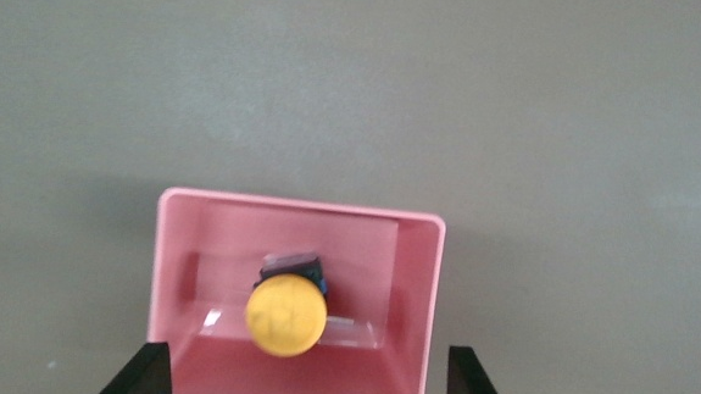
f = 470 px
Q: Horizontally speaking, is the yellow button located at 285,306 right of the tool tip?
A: No.
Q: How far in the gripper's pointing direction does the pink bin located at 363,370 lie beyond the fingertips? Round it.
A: Approx. 12 cm.
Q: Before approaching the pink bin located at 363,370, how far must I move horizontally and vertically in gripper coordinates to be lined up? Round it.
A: Right by 2 cm and down by 7 cm.
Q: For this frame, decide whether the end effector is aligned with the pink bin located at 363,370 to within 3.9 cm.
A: No.
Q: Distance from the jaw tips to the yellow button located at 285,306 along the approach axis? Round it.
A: Approx. 6 cm.
